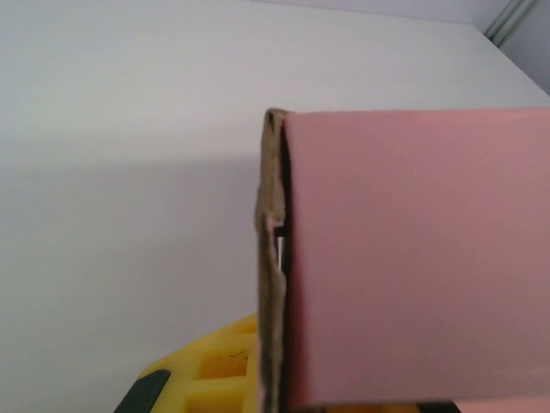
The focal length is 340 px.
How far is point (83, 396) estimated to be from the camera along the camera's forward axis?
169 mm

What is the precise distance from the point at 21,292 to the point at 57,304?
0.02 metres

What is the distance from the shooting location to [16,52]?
11.47 inches

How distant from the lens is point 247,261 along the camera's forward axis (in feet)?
0.77

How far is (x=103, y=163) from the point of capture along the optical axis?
0.822 feet

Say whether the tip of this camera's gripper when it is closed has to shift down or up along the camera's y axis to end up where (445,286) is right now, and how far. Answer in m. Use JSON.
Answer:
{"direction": "up", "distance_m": 0.022}

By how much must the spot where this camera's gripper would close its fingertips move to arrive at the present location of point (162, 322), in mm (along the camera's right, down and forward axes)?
(-67, 34, 106)

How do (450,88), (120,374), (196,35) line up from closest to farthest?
(120,374)
(196,35)
(450,88)

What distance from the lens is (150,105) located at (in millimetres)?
298

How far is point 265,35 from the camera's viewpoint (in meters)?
0.42

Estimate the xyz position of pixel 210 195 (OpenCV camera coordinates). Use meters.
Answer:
(-0.048, -0.008, 0.259)

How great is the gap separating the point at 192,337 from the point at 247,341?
13.9 centimetres

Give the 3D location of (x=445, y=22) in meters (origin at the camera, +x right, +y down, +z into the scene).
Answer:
(0.317, -0.336, 0.611)

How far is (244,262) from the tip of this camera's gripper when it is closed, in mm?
143

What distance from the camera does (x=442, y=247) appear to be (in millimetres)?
56

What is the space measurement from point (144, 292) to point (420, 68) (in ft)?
1.55

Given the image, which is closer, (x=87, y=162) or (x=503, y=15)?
(x=87, y=162)

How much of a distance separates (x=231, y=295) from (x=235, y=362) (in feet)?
0.49

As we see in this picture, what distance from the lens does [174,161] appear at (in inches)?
10.60

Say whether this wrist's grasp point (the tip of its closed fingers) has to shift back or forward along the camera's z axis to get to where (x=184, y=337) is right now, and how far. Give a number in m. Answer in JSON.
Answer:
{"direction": "forward", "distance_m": 0.104}

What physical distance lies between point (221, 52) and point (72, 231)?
9.99 inches

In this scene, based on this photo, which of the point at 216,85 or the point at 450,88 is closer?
the point at 216,85

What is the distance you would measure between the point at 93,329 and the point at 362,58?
434mm

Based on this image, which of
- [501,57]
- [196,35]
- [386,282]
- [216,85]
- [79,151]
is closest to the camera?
[386,282]

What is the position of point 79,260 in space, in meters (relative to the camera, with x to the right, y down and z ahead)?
(-0.119, 0.033, 0.206)

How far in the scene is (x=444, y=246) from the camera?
56 millimetres
